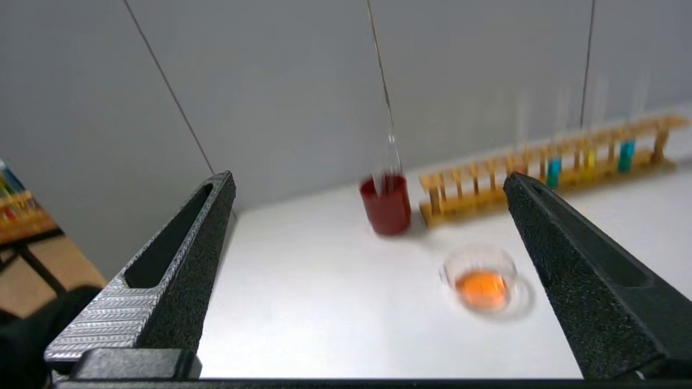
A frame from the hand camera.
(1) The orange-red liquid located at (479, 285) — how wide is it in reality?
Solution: about 6.0 cm
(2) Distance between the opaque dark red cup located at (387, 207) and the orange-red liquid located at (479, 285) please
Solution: about 18.4 cm
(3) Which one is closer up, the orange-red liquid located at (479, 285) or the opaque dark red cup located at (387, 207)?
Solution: the orange-red liquid
